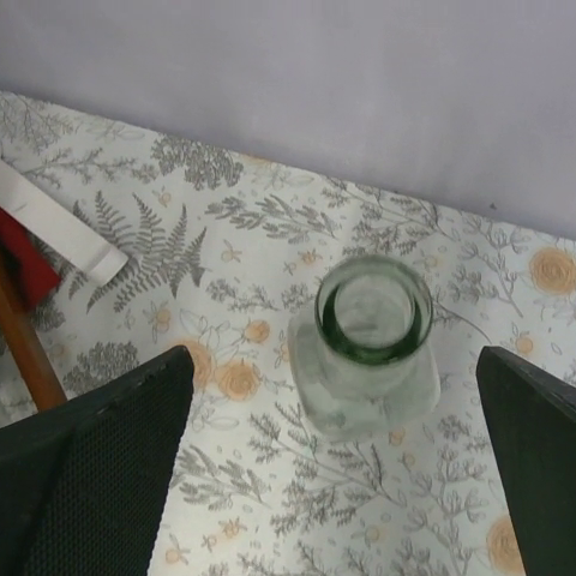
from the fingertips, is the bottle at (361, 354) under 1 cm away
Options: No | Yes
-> No
